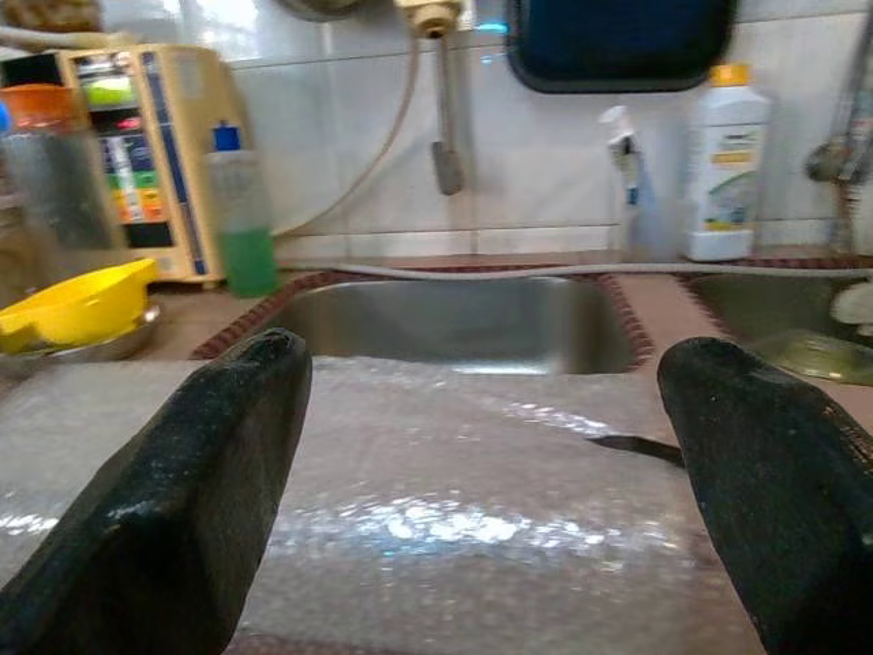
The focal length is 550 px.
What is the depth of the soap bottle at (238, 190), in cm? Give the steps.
True size ≈ 19.6 cm
Edge pixels: (229, 126), (253, 296)
Size in the image = √((253 - 229)² + (296 - 126)²) = 172 px
Depth = focal length · true size / size in the image = 550 · 19.6 / 172 = 62.7 cm
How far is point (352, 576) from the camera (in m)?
0.265
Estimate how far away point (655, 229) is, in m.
0.637
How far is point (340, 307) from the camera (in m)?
0.734
